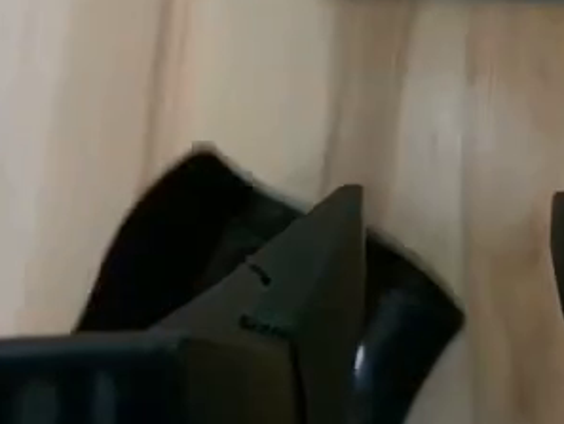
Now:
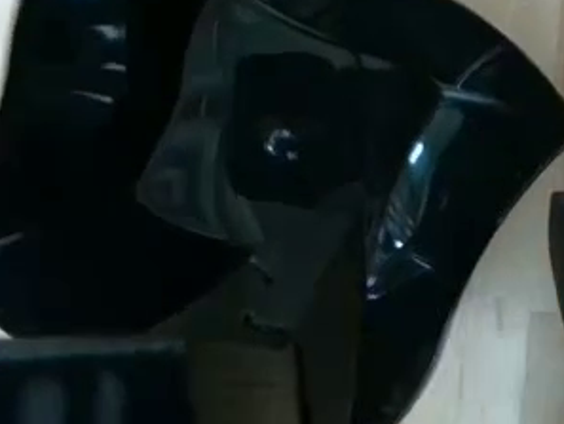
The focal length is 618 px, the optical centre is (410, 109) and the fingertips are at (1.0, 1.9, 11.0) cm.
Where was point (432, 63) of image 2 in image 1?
[376, 276]
